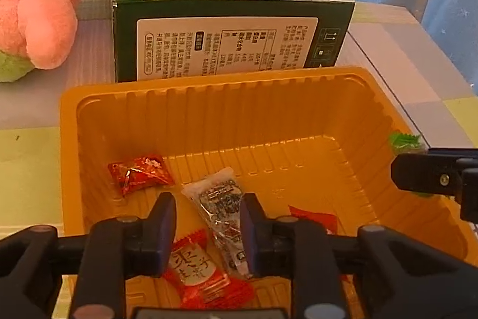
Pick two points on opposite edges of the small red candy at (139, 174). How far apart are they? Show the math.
Actual span ≈ 4.4 cm
Edge pixels: (113, 180), (167, 169)
Span in pixels = √((167 − 113)² + (180 − 169)²) = 55 px
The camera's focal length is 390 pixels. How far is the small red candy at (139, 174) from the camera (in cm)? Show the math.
Depth = focal length × actual span / span in pixels = 390 × 4.4 / 55 = 31.2 cm
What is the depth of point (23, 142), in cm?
32.5
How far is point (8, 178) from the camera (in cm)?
29.8
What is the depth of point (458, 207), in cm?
25.4
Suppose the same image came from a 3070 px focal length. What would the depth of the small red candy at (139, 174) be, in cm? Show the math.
Depth = focal length × actual span / span in pixels = 3070 × 4.4 / 55 = 245.6 cm
